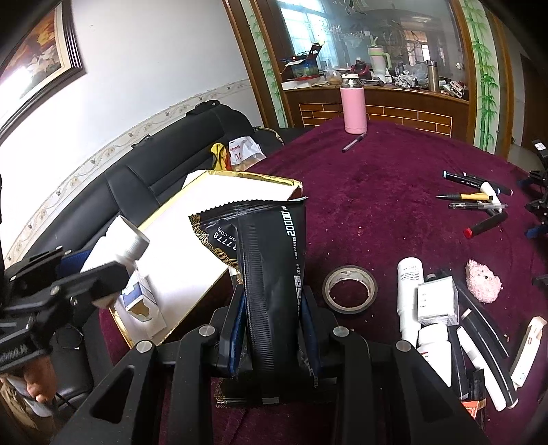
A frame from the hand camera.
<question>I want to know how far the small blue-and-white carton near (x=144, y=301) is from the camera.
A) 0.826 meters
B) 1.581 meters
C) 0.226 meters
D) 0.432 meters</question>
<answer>C) 0.226 meters</answer>
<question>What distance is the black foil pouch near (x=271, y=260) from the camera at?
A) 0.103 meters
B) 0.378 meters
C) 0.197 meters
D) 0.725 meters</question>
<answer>A) 0.103 meters</answer>
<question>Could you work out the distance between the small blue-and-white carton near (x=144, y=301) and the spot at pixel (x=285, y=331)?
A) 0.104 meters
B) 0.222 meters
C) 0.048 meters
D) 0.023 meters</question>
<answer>B) 0.222 meters</answer>
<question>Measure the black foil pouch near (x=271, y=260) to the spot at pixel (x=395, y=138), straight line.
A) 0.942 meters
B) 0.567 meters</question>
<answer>B) 0.567 meters</answer>
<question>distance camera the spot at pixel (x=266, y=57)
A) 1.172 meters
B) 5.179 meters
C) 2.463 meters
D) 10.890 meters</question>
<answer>A) 1.172 meters</answer>
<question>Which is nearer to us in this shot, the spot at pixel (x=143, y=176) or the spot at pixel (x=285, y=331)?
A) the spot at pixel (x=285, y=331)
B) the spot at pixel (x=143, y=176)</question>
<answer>A) the spot at pixel (x=285, y=331)</answer>
